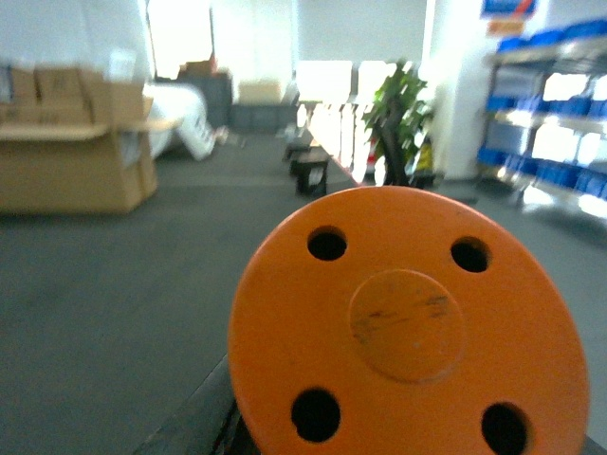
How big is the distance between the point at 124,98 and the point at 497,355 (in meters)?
1.25

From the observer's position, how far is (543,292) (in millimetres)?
68

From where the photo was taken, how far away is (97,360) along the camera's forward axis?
538mm

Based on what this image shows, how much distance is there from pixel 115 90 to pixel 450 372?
121.8 cm

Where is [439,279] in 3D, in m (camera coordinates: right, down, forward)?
(0.024, 0.008, 0.070)

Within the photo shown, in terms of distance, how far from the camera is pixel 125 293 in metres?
0.71

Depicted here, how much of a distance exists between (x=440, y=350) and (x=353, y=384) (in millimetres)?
16

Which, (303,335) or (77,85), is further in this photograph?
(77,85)

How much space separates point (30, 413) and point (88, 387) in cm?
6.2

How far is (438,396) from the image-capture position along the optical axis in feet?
0.20

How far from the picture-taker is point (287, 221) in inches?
3.08

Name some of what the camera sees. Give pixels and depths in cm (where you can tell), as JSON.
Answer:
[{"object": "orange cap", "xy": [408, 332], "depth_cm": 6.6}, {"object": "potted plant", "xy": [403, 114]}]

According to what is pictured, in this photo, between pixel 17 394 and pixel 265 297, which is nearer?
pixel 265 297

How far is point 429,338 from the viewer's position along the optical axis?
0.07 meters

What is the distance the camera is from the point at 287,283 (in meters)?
0.07

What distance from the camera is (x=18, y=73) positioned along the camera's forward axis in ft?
3.45

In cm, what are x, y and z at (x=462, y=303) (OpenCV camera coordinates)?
(2.7, 1.2, 6.8)

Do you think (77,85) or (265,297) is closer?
(265,297)
